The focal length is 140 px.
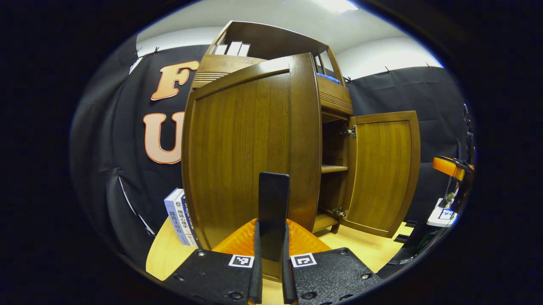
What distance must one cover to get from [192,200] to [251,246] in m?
0.254

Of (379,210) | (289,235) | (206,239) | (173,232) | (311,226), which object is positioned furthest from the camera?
(173,232)

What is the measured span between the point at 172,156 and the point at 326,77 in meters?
0.876

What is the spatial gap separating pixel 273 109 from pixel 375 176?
1.441 ft

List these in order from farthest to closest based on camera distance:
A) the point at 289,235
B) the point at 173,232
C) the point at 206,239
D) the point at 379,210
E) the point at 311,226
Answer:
the point at 173,232 → the point at 379,210 → the point at 206,239 → the point at 311,226 → the point at 289,235

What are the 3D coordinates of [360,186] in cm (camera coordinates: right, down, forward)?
(34.4, 13.4, 41.8)

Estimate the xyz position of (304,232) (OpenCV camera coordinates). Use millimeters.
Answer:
(31, 80, 101)

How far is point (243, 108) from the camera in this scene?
194mm

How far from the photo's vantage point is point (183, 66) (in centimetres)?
54.5

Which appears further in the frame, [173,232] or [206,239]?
[173,232]

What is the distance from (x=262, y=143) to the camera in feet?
0.581

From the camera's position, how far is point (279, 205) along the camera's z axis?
0.393ft

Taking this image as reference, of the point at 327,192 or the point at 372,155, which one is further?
the point at 327,192

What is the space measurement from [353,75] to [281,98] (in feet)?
5.030

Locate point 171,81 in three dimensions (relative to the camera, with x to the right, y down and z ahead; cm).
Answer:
(-59.4, -50.3, 53.2)

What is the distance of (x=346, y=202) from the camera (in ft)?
1.542

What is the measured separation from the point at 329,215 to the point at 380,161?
0.384 meters

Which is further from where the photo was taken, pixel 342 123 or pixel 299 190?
pixel 342 123

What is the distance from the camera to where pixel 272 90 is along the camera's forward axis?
168mm

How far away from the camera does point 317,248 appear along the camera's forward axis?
0.073 m

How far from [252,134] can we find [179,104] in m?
0.679

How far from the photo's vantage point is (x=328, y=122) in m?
0.576

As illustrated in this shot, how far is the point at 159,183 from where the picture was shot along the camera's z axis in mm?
593
